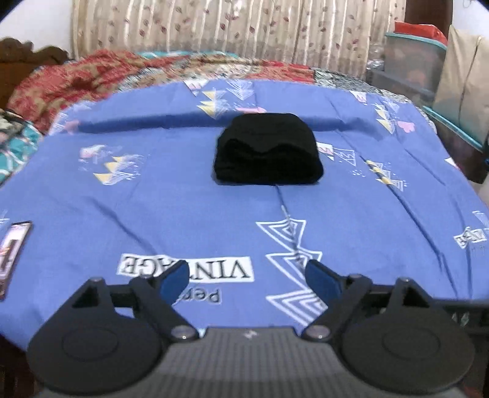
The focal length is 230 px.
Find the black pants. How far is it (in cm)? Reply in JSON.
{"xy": [266, 150], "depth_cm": 39.2}
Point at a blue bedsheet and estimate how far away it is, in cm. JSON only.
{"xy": [351, 214], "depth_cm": 36.9}
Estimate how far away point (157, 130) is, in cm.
58.6
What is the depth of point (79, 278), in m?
0.229
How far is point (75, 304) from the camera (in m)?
0.067
